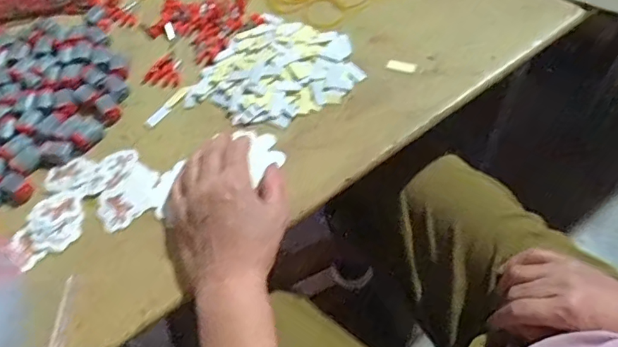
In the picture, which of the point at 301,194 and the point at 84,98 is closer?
the point at 301,194

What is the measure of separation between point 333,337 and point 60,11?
50.3 cm

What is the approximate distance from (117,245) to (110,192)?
55 mm

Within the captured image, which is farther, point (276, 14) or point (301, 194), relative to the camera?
point (276, 14)

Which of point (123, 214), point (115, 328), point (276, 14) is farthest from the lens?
point (276, 14)

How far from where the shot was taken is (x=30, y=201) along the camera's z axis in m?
0.476

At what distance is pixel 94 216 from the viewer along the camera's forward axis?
46.6cm

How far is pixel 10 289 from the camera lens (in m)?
0.435

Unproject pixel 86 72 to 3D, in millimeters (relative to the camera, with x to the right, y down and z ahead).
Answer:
(-241, -109, 547)

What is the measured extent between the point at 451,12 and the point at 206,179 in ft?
1.113

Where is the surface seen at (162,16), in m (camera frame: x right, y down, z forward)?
(-0.174, -0.186, 0.599)

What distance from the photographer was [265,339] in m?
0.360

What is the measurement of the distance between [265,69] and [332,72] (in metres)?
0.070

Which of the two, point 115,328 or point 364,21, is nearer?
point 115,328

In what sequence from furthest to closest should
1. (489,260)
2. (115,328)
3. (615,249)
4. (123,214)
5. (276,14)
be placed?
(615,249)
(276,14)
(489,260)
(123,214)
(115,328)

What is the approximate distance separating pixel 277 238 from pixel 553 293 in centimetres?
25.3

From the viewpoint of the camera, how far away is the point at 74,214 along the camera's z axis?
18.36 inches

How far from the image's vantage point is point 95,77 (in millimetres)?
546

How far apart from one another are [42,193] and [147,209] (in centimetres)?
10.7

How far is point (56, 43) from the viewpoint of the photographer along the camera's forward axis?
574mm

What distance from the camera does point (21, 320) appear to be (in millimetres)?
421

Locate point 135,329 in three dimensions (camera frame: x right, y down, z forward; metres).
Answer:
(-0.141, 0.128, 0.412)

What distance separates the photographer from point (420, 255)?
571mm
